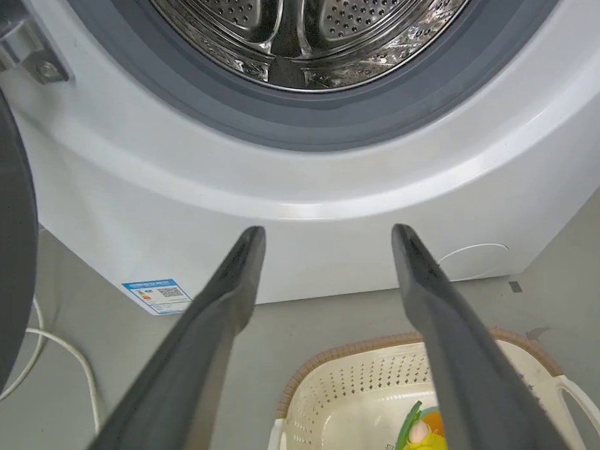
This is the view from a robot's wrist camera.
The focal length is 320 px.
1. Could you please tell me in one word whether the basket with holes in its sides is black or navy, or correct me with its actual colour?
Cream
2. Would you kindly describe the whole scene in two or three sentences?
A front-loading washing machine stands with its door open, showing the shiny metal drum inside. In front of it is a light-coloured basket holding a few yellow, green and orange items. Two dark gripper fingers reach into the view, and a pale cable lies at the left.
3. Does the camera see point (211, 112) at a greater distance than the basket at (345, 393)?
Nope
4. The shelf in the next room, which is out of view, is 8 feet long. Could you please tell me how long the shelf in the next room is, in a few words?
It is 8 feet long.
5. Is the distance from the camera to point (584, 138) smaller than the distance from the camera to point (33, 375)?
Yep
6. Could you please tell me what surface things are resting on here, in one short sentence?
They are resting on a plain grey floor.
